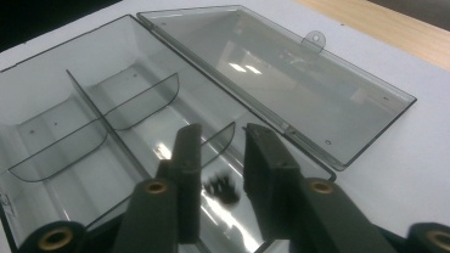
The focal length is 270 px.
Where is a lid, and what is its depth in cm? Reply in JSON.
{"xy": [332, 106], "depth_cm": 19.7}
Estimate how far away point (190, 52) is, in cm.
17.3
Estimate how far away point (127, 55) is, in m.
0.225
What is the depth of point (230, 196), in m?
0.159
